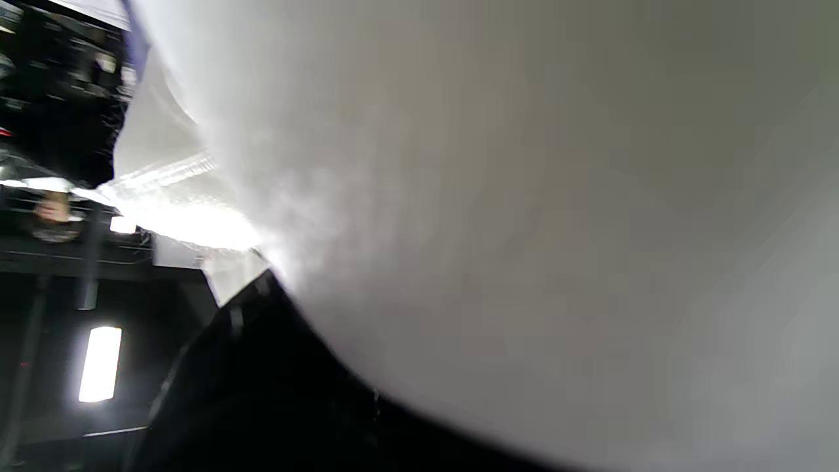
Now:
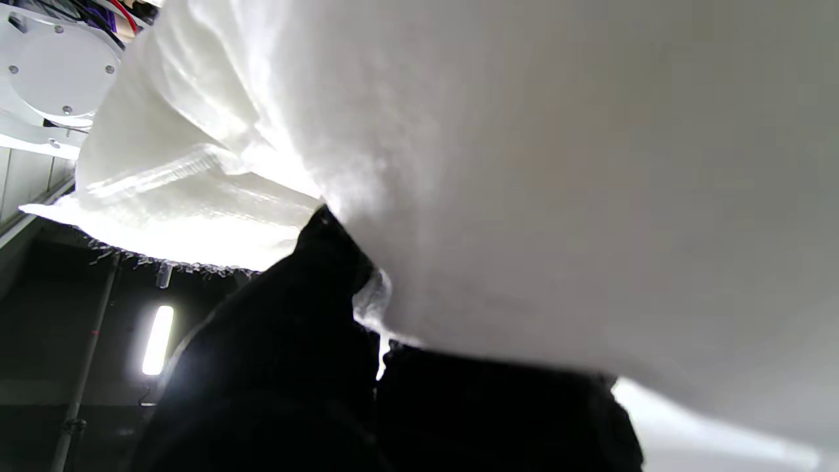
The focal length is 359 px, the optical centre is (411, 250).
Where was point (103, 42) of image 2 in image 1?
out of view
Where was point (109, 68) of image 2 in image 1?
out of view
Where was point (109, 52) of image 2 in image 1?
out of view
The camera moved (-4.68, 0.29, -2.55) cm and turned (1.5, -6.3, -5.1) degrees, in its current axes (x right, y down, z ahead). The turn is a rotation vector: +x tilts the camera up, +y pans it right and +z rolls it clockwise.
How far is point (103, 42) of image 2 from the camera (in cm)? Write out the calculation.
Match in image 1: out of view, so can't triangulate
Depth ~ 28.5 cm
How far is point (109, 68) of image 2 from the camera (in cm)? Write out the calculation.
Match in image 1: out of view, so can't triangulate
Depth ~ 28.5 cm
